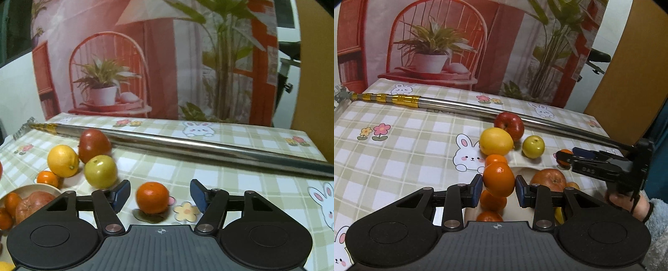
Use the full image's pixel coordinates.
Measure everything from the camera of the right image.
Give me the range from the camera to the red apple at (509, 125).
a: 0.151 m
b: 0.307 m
b
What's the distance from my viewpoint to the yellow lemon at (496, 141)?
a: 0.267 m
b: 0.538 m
a
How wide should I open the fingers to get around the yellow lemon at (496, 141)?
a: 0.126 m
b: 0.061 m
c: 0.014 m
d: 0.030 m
b
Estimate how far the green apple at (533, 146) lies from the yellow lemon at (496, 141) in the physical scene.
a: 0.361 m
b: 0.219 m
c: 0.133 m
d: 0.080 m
d
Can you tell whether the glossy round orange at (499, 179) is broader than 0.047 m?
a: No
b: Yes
a
